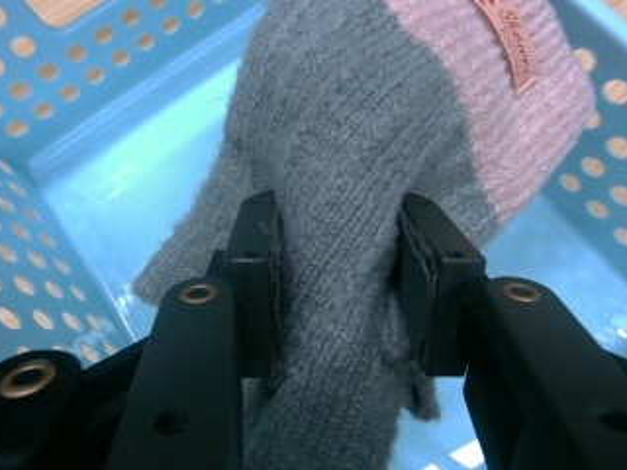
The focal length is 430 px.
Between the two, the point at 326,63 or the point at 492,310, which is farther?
the point at 326,63

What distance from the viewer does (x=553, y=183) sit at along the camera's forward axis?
0.619 ft

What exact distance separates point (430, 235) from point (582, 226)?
145mm

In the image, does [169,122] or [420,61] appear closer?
[420,61]

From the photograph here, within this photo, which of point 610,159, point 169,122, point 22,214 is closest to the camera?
point 610,159

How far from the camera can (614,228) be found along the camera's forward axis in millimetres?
174

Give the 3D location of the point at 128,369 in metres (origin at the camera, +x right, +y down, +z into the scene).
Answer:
(-0.029, 0.021, 0.066)

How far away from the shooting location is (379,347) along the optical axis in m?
0.092

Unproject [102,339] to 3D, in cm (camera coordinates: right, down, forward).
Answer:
(-8.7, 4.3, 17.4)

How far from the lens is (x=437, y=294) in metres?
0.076

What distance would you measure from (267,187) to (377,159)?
0.106ft

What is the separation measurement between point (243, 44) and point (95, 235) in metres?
0.128

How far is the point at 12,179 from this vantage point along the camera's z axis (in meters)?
0.202

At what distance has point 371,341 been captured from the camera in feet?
0.296

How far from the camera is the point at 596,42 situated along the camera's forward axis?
13.6cm

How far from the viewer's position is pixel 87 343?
0.532 feet

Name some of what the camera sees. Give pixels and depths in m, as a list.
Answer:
- knitted glove (353,177): 0.088 m

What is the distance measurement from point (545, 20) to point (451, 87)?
1.29 inches
